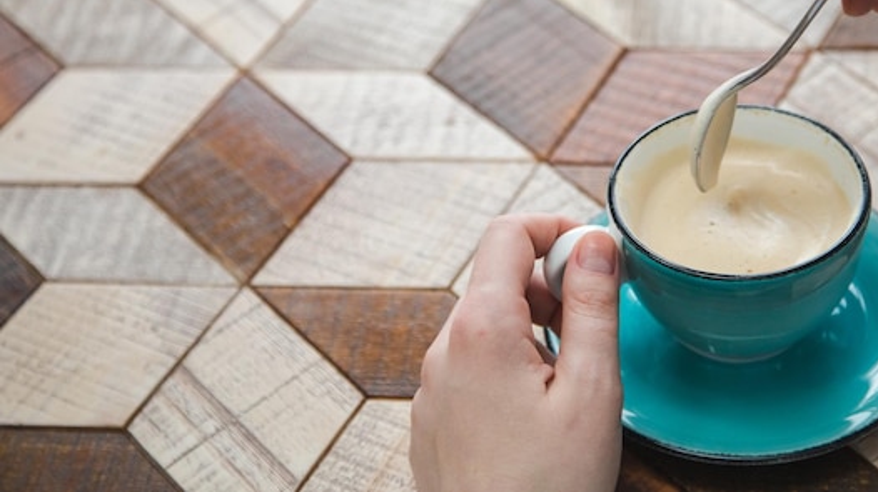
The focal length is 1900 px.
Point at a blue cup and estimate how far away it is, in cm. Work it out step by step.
Position in the image: (718, 294)
Edges: (544, 274), (865, 227)
Span in the image = √((865 - 544)² + (274 - 227)²) = 324 px
Physical span ≈ 11.2 cm
Distance = focal length · physical span / span in the image = 1900 · 11.2 / 324 = 65.7 cm
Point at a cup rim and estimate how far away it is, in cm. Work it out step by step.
Position in the image: (746, 277)
Edges: (606, 207), (870, 204)
Span in the image = √((870 - 606)² + (207 - 204)²) = 264 px
Physical span ≈ 8.9 cm
Distance = focal length · physical span / span in the image = 1900 · 8.9 / 264 = 64.1 cm
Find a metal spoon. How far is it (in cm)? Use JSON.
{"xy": [726, 97], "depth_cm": 65.8}
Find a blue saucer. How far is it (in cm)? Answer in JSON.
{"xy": [797, 377], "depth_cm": 68.3}
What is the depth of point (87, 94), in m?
0.886
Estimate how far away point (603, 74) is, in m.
0.855
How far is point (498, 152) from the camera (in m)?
0.824
